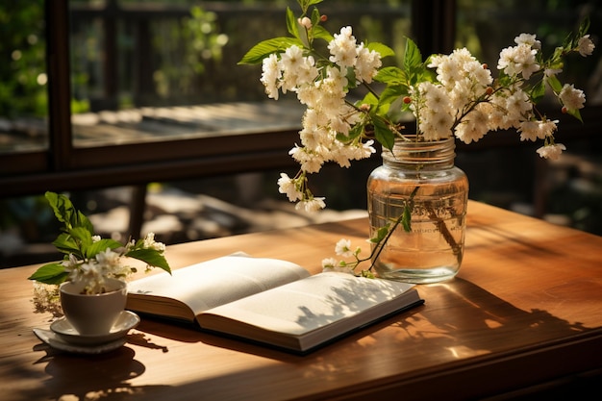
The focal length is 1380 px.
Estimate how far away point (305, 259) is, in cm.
165.1
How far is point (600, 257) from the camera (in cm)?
165.3
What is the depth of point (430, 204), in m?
1.50
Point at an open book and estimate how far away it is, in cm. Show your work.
Pixel: (270, 299)
Edges: (129, 293), (420, 302)
Apparent size = √((420 - 129)² + (302 - 293)²) = 291 px
Real size ≈ 29.9 cm
Depth = focal length × real size / apparent size = 1380 × 29.9 / 291 = 141.8 cm
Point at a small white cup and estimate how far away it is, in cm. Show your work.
Pixel: (93, 307)
Edges: (62, 310), (125, 302)
Apparent size = √((125 - 62)² + (310 - 302)²) = 64 px
Real size ≈ 6.0 cm
Depth = focal length × real size / apparent size = 1380 × 6.0 / 64 = 129.4 cm
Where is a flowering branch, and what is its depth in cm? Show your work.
Pixel: (93, 251)
Edges: (53, 243), (170, 269)
Apparent size = √((170 - 53)² + (269 - 243)²) = 120 px
Real size ≈ 11.8 cm
Depth = focal length × real size / apparent size = 1380 × 11.8 / 120 = 135.7 cm
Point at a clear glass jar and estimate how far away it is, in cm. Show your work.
Pixel: (425, 208)
Edges: (413, 137), (419, 281)
Apparent size = √((419 - 413)² + (281 - 137)²) = 144 px
Real size ≈ 15.8 cm
Depth = focal length × real size / apparent size = 1380 × 15.8 / 144 = 151.4 cm
